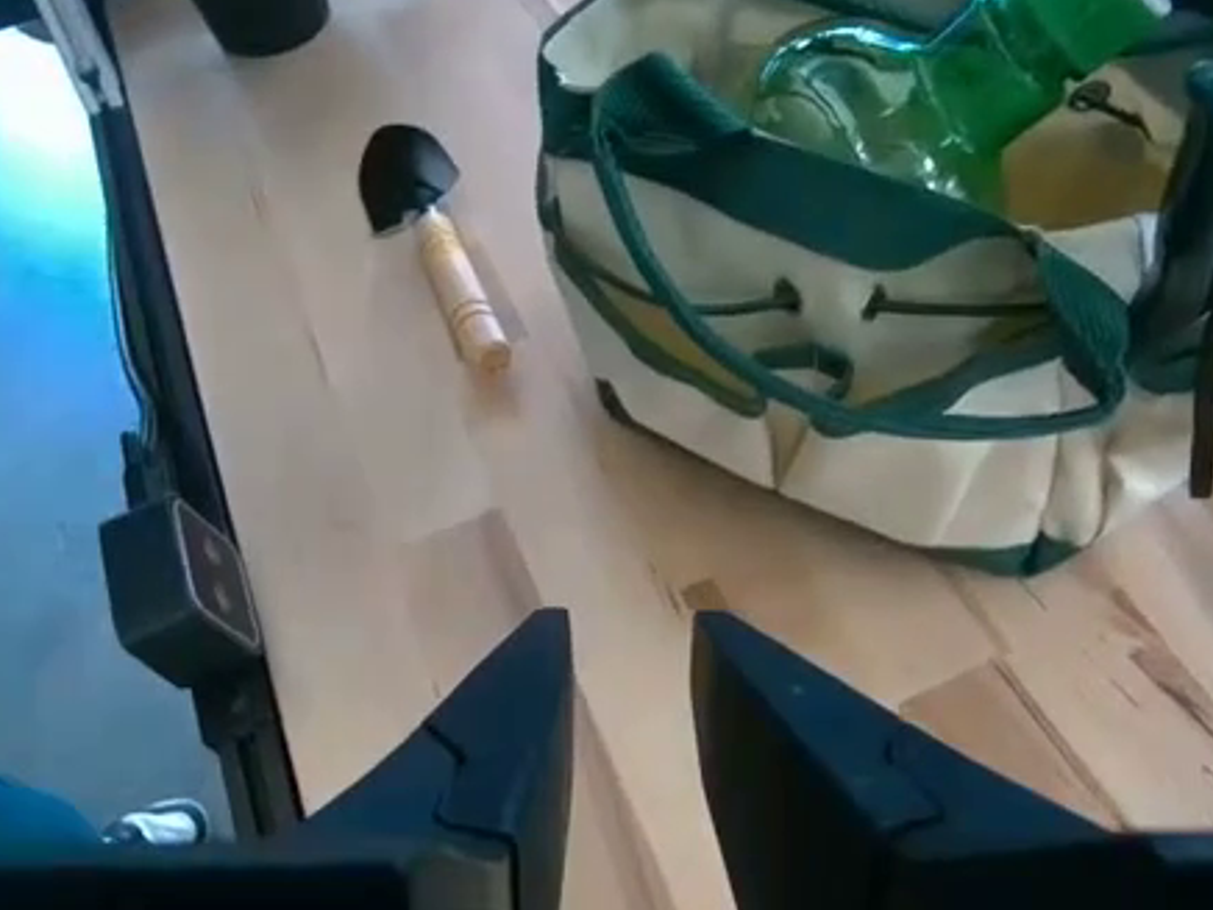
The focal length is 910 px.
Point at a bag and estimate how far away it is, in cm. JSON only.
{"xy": [855, 335], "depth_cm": 21.5}
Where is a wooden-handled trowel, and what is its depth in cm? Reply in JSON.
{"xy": [410, 171], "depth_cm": 41.0}
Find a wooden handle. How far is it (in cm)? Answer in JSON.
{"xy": [482, 346], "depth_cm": 34.0}
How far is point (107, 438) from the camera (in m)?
1.359
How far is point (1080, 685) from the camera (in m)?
0.278
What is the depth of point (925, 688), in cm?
28.1
